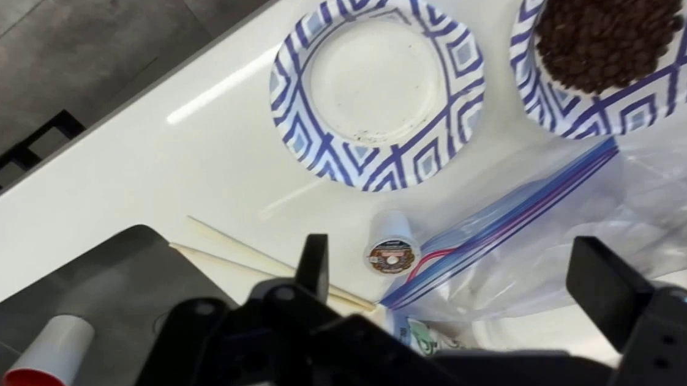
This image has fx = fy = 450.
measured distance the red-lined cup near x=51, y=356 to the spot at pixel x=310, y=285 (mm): 762
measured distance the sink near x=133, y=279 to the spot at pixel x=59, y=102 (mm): 805
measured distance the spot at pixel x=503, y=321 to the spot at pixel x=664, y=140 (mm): 243
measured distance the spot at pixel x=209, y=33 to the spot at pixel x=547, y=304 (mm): 1046
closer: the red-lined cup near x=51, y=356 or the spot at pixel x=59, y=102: red-lined cup near x=51, y=356
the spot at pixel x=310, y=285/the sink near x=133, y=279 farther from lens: sink near x=133, y=279
